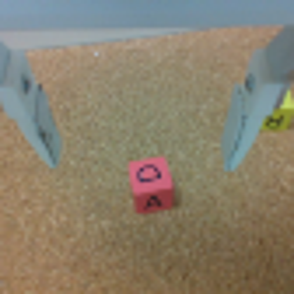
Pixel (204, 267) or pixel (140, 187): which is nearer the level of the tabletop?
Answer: The one that's lower is pixel (204, 267).
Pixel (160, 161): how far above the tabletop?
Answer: Relative to the tabletop, the height of pixel (160, 161) is 1.3 inches.
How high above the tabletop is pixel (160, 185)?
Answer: Measured up from the tabletop, pixel (160, 185) is at 1.3 inches.
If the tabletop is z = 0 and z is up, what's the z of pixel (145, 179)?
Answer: Relative to the tabletop, the height of pixel (145, 179) is 1.3 inches.
